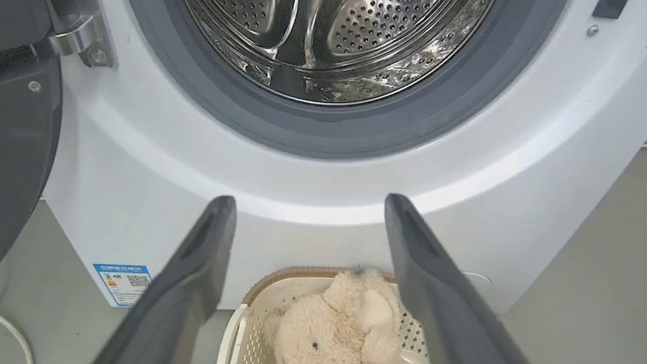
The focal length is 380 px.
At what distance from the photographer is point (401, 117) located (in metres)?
0.377

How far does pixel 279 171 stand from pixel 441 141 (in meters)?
0.170

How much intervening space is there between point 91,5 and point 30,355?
1.691 ft

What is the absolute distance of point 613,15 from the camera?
0.291 metres

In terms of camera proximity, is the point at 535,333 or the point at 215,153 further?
the point at 535,333

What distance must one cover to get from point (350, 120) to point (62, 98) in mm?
268

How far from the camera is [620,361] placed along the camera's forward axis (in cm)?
57.0

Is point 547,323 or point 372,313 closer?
point 372,313

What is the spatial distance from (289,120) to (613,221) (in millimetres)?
797

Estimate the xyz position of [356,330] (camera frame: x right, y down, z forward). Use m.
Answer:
(0.036, 0.171, 0.426)

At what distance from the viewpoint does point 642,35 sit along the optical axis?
0.960ft

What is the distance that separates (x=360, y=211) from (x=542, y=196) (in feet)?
0.652

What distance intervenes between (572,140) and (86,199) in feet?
1.633

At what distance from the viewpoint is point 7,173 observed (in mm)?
267

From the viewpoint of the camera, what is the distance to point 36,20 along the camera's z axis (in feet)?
0.777

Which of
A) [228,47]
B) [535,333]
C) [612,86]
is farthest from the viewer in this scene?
[535,333]

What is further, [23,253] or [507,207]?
[23,253]

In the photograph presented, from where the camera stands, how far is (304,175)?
1.313 ft

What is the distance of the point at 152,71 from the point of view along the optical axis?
0.319m

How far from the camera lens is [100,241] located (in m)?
0.439

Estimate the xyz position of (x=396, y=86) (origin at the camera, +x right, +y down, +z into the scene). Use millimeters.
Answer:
(81, -108, 422)

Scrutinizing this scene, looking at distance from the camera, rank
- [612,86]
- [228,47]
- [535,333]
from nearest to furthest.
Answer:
[612,86] < [228,47] < [535,333]

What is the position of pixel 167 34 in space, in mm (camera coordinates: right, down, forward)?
(-127, -119, 297)
